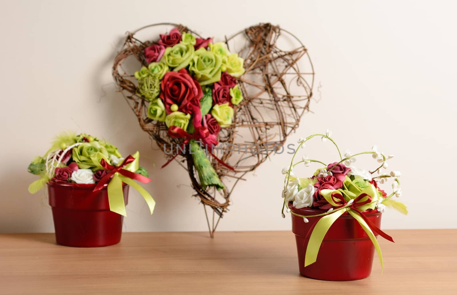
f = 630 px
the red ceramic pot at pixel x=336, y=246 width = 104 mm
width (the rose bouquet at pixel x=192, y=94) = 140 mm
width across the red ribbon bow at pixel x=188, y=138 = 115 mm
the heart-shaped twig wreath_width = 310 mm
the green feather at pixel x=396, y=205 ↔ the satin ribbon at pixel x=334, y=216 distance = 99 mm
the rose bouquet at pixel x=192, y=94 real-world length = 248 mm
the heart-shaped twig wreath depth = 1028 mm
